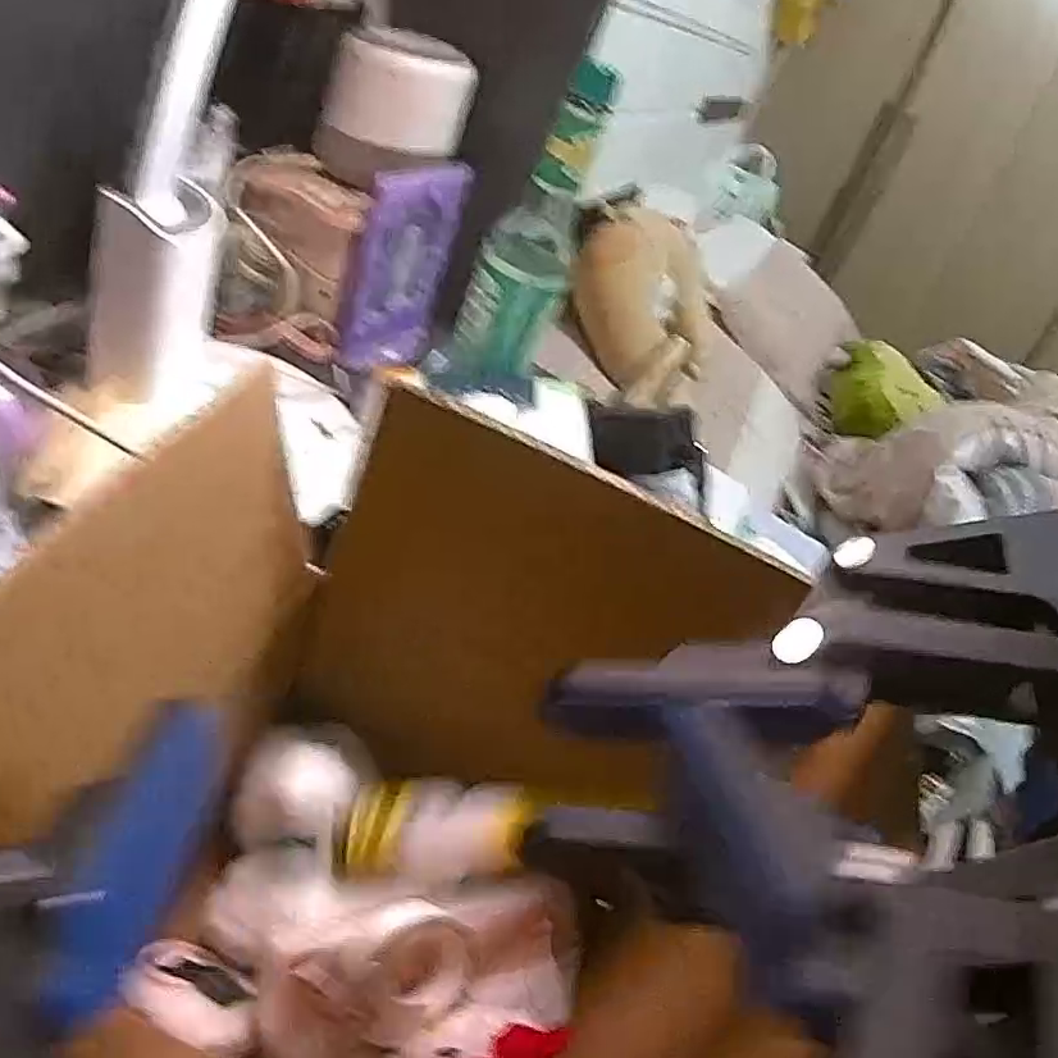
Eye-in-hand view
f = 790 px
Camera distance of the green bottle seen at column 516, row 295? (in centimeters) Roughly 40.4cm from the viewpoint.
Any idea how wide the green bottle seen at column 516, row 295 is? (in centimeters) It's about 5.0cm across.
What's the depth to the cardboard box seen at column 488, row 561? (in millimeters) 212mm, roughly.
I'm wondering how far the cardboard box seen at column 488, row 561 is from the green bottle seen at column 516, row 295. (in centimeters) About 23.1cm, straight-line.
